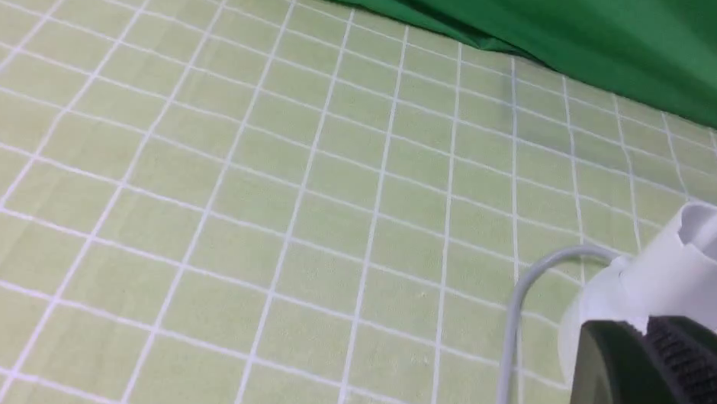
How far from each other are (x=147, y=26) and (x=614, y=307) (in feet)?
1.173

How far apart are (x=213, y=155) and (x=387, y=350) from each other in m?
0.159

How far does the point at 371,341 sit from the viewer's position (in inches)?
14.33

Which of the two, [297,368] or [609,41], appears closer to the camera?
[297,368]

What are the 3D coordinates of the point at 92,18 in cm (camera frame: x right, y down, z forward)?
(-18.0, -12.4, 47.3)

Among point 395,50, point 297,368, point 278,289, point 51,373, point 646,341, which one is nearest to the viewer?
point 646,341

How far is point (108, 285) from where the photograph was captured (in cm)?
34.3

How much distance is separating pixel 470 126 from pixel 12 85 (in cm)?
30.4

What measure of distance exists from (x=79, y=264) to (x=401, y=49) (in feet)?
1.023

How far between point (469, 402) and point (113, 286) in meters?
0.189

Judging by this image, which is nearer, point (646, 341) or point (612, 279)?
point (646, 341)

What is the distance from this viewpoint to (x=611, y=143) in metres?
0.549

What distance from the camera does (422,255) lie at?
415mm

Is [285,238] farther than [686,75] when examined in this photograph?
No

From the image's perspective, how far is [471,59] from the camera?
1.881 feet

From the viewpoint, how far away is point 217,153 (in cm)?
42.3

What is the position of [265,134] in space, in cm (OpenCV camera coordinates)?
(-6.0, -4.4, 44.7)

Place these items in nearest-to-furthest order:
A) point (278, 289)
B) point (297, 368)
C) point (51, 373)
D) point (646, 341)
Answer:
1. point (646, 341)
2. point (51, 373)
3. point (297, 368)
4. point (278, 289)

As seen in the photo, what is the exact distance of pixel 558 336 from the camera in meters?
0.402

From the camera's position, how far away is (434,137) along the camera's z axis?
1.617 ft

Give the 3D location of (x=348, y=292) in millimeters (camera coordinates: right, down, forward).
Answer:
(-6, 50, 381)

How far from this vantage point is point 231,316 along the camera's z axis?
1.150 ft

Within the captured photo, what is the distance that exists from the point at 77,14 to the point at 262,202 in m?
0.194
